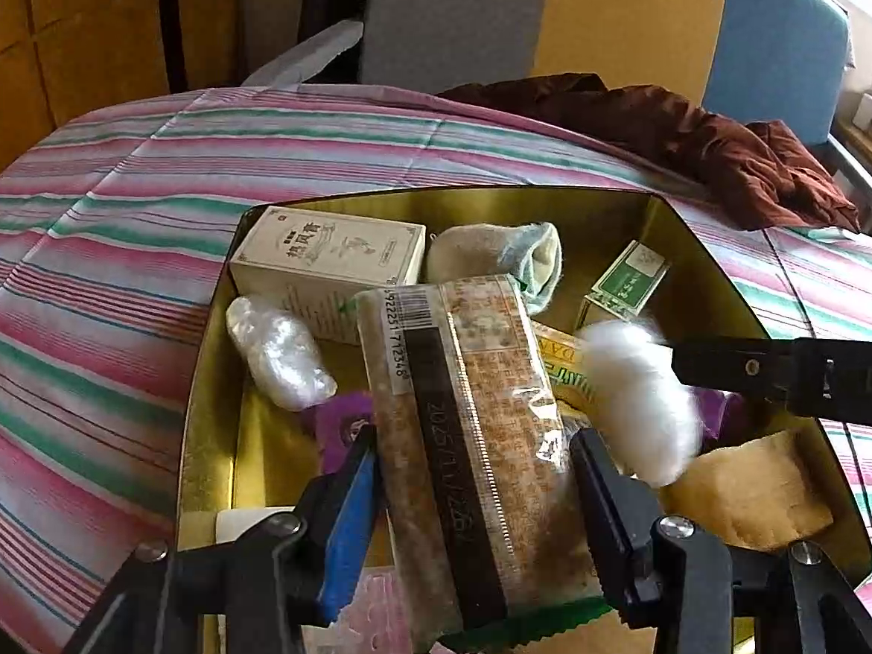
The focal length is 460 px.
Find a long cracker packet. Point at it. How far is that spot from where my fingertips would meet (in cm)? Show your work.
Where the fingertips would meet: pixel (476, 436), depth ≈ 13.1 cm
Long cracker packet: pixel (471, 429), depth ≈ 10.6 cm
Forward = object depth - fingertip depth = 10.6 - 13.1 = -2.5 cm
Right of the fingertips ≈ -0.1 cm
Down from the fingertips ≈ -0.8 cm
Total distance = √(forward² + right² + down²) = √((-2.5)² + (-0.1)² + (-0.8)²) = 2.6 cm
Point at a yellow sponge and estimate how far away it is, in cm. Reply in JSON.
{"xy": [748, 488], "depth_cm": 16.6}
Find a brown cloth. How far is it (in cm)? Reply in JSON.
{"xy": [703, 144], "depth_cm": 39.2}
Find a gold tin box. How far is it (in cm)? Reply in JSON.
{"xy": [205, 391], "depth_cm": 16.9}
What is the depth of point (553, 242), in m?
0.241
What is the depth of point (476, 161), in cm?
39.6
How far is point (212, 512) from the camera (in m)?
0.151
